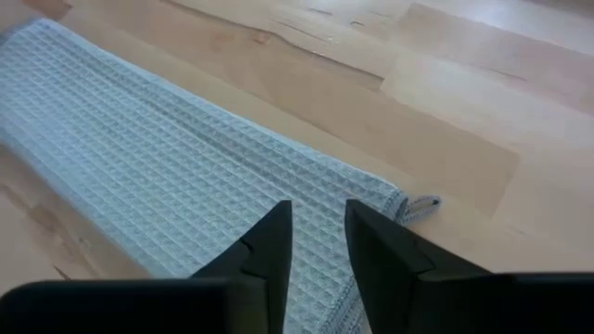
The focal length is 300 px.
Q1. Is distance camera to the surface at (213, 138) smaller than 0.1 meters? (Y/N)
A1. N

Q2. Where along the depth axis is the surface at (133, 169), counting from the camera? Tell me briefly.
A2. About 0.211 meters.

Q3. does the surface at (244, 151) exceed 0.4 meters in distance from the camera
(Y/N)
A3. N

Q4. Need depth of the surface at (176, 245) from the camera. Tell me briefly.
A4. Close to 0.190 meters.

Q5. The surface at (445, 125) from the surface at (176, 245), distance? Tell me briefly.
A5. They're about 0.187 meters apart.

